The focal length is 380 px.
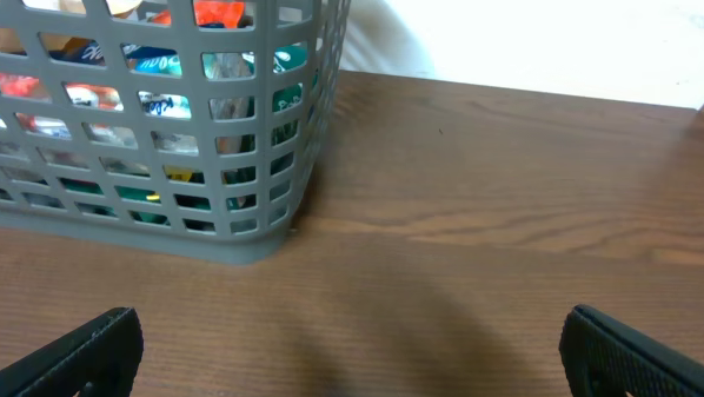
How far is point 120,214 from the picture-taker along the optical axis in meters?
0.257

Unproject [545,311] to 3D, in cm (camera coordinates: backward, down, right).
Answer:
(-28.6, 8.6, 14.7)

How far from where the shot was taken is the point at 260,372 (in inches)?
9.17

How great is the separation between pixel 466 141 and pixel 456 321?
25.9cm

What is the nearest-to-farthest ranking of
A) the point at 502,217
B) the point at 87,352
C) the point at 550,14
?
the point at 87,352
the point at 502,217
the point at 550,14

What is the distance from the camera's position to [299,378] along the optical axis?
0.232 metres

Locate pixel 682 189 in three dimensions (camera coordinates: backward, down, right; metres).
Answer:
(-0.430, -0.011, 0.379)

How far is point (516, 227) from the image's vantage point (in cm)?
35.5

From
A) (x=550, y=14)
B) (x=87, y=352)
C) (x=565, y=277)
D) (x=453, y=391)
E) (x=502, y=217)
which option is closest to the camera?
(x=87, y=352)

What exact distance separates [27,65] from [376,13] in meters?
0.460

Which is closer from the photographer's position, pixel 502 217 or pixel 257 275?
pixel 257 275

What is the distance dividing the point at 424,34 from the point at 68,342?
0.582 m

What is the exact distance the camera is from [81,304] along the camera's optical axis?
256 mm

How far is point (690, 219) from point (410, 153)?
29.8 centimetres

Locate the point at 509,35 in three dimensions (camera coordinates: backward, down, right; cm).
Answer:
(-55.9, -24.0, 23.2)

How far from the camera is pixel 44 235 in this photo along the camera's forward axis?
0.297 meters

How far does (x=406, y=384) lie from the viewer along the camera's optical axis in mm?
235

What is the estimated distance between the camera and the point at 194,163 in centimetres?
21.2

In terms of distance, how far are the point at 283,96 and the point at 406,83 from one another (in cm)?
40.7

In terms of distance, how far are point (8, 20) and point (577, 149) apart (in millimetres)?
535

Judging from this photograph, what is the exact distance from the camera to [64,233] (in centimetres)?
29.4

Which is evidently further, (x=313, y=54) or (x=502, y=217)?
(x=502, y=217)

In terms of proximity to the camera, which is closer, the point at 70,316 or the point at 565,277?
the point at 70,316
